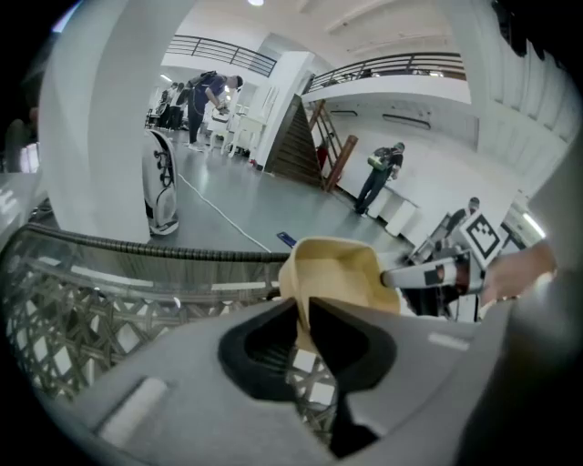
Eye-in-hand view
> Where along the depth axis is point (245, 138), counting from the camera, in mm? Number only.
2674
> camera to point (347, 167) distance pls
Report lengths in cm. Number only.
393.8
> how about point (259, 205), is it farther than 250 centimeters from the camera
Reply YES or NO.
NO
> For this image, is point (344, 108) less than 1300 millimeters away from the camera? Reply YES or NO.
NO
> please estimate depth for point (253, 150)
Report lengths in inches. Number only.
79.1
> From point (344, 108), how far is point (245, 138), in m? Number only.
3.245
